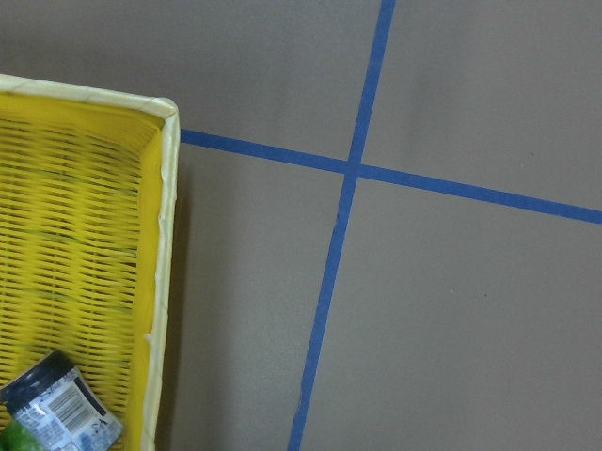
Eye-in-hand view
Checking: how far is the spot at [160, 437] from my camera right now?
=> 36 cm
Estimate depth: the spot at [78, 393].
=> 31 cm
distance from camera to the spot at [496, 91]?
=> 33 cm
